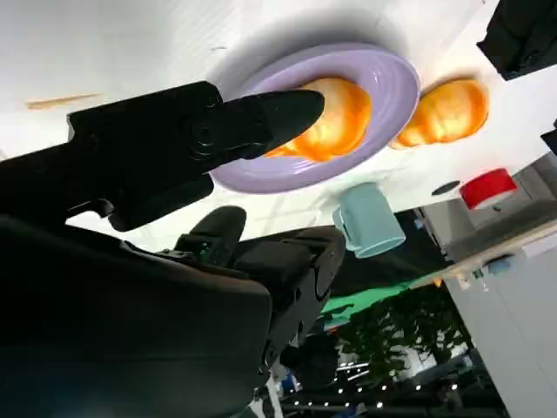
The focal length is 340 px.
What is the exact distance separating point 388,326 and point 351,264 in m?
3.339

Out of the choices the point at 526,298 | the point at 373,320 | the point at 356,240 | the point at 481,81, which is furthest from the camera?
the point at 373,320

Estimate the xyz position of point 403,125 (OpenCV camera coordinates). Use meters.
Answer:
(0.121, -0.084, 0.331)

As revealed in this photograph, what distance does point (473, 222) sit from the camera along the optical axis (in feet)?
6.147

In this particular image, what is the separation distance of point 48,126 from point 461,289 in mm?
2729

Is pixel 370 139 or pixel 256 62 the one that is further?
pixel 370 139

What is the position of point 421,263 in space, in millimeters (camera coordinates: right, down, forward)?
(482, 172, 1147)

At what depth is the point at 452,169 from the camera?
0.576 metres

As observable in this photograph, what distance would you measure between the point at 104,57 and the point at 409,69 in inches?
8.25

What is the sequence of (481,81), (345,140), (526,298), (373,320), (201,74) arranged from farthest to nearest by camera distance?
(373,320) → (526,298) → (481,81) → (345,140) → (201,74)

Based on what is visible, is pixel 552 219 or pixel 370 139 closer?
pixel 370 139

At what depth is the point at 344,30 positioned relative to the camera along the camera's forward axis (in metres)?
0.235

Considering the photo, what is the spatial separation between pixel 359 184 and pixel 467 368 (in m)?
4.736

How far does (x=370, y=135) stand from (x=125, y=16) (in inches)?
9.99

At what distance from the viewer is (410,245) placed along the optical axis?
1159 mm

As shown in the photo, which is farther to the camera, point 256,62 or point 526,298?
point 526,298

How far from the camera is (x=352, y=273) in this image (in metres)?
1.020

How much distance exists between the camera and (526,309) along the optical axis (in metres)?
2.062

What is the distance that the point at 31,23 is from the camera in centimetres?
16.8

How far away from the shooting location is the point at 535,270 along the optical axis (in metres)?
1.957

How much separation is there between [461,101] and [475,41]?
0.173 feet

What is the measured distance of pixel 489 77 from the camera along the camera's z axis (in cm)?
35.2

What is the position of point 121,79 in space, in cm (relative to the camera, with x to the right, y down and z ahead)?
(-10.0, -8.4, 21.4)
